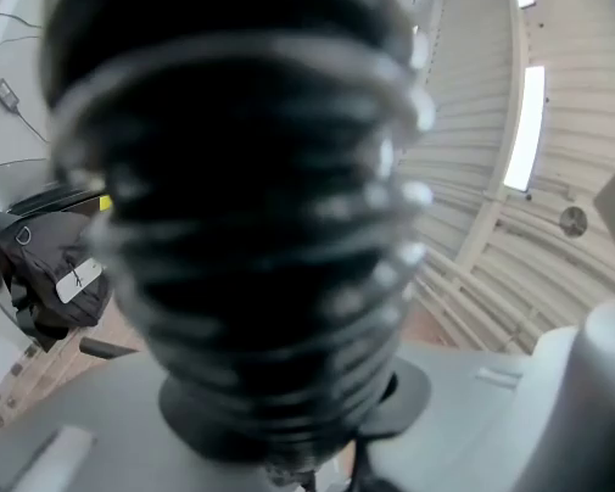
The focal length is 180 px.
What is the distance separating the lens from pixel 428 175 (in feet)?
7.214

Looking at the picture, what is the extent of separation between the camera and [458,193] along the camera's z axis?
1.732 meters

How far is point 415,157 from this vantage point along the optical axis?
2465mm

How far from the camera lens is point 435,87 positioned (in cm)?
205.8

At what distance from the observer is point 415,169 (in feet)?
8.006

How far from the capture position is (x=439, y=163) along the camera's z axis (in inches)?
80.22

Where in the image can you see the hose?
[250, 167]

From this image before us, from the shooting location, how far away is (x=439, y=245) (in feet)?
6.227
